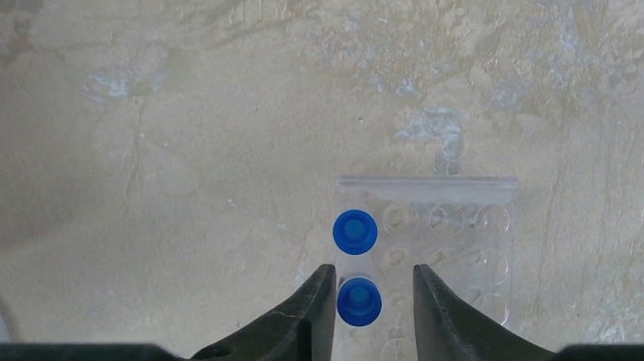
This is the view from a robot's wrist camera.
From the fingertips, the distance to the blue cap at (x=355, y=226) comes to 3.1cm.
